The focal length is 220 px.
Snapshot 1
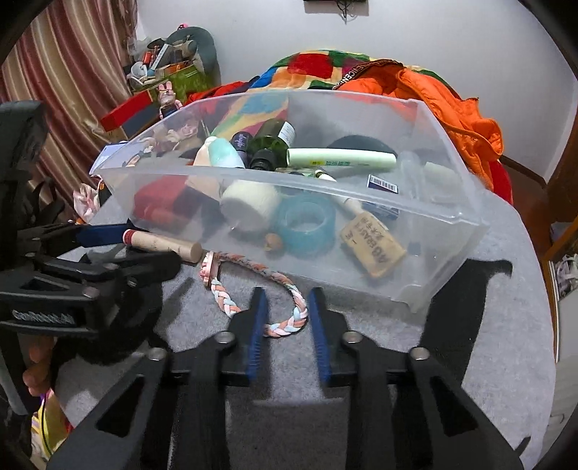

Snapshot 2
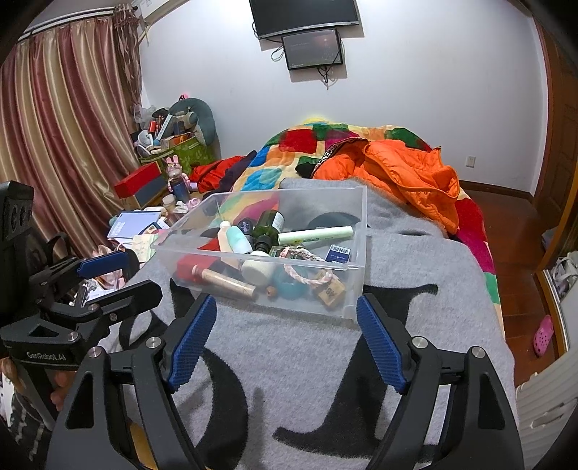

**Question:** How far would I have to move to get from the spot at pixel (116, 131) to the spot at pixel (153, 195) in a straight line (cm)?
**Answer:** 96.8 cm.

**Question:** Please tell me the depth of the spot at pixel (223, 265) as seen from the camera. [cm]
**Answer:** 21.8 cm.

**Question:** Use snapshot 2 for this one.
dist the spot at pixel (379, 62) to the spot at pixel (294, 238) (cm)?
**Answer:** 160.8 cm.

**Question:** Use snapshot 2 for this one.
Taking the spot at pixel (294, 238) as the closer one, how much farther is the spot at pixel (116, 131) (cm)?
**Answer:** 104.7 cm.

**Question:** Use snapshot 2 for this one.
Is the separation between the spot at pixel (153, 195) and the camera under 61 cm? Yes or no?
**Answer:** No.

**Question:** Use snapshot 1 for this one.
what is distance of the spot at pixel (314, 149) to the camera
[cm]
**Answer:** 17.9 cm.

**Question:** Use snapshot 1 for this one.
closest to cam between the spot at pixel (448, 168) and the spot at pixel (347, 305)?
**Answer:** The spot at pixel (448, 168).

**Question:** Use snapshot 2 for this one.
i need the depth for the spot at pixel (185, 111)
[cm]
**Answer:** 157.8 cm.

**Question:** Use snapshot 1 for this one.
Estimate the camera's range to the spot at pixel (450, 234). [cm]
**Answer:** 6.4 cm.

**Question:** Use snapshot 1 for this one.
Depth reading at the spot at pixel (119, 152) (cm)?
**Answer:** 15.1 cm.

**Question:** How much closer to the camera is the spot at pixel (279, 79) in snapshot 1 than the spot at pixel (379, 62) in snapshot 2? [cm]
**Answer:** 50.9 cm.

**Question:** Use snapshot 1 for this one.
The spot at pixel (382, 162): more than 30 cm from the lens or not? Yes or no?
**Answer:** No.

